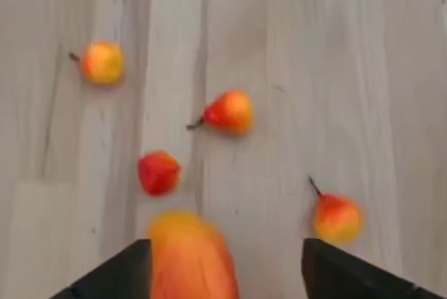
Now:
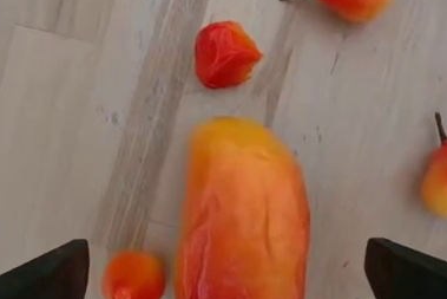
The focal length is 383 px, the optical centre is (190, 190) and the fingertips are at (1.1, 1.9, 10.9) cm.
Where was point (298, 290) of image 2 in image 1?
out of view
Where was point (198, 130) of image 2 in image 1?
[151, 226]
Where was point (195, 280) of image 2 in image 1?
out of view
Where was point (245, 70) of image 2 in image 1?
[174, 179]
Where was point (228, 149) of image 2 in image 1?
[172, 234]
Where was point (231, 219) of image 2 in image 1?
[180, 281]
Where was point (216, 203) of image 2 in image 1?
[169, 272]
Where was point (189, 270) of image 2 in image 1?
out of view
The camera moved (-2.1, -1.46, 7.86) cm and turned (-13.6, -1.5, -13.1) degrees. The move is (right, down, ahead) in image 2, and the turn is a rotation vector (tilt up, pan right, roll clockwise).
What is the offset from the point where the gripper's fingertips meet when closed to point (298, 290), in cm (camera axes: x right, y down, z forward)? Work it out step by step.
Match in image 1: out of view, so can't triangulate
Depth by eye ≈ 14.8 cm
Right of the camera = (x - centre x) × depth / focal length = (298 - 190) × 14.8 / 383 = 4.2 cm
Down from the camera = (y - centre y) × depth / focal length = (290 - 190) × 14.8 / 383 = 3.9 cm
Offset = (right, down, depth) - fingertips = (4.2, 3.9, 14.8) - (1.1, 1.9, 10.9) = (3.1, 2.0, 3.9) cm
Between the fingers? no
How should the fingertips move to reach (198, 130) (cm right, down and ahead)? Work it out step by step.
Match in image 1: (151, 226)
Lens distortion: small
Without the rotation = (151, 226) rotated by (13.6, 1.5, 13.1) degrees = (164, 127)
Parallax in x = 164 - 198 = -34 px
Pixels from centre = 164 - 190 = -26 px
Depth = (focal length × move right - pixels from centre × move ahead) / parallax = (383 × (-2.1) - (-26) × 7.86) / (-34) = (-804.3 - (-204.36)) / (-34) = -599.94 / (-34) = 17.6 cm
Right of the camera = (x - centre x) × depth / focal length = (198 - 190) × 17.6 / 383 = 0.4 cm
Down from the camera = (y - centre y) × depth / focal length = (130 - 190) × 17.6 / 383 = -2.8 cm
Offset = (right, down, depth) - fingertips = (0.4, -2.8, 17.6) - (1.1, 1.9, 10.9) = (-0.7, -4.7, 6.7) cm
Between the fingers? no
